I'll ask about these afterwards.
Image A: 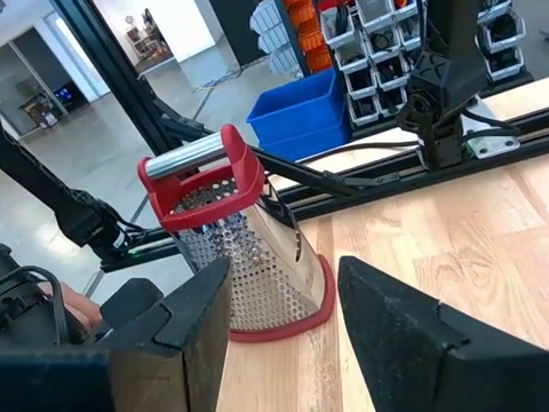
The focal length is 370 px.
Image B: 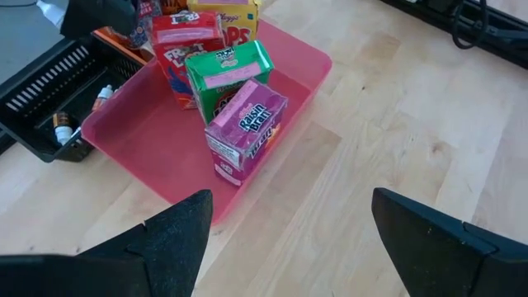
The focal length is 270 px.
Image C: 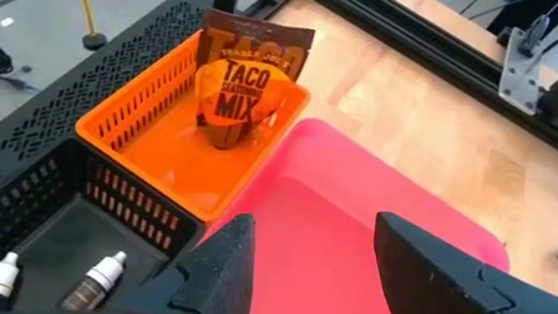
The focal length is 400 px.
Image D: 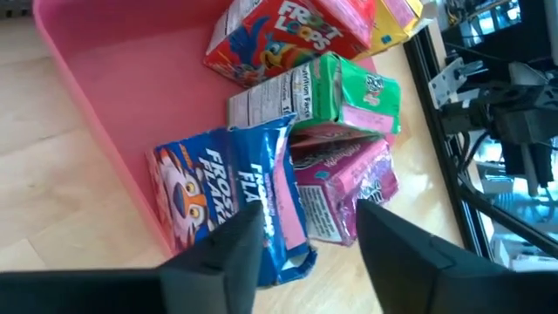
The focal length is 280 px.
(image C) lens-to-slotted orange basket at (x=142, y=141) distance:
32.9 centimetres
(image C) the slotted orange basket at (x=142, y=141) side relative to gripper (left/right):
Left
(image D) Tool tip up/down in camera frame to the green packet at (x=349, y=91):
Up
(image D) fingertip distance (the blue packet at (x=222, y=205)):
5.8 centimetres
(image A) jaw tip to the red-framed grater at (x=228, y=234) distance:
26.6 centimetres
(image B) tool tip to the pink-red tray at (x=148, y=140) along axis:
23.8 centimetres
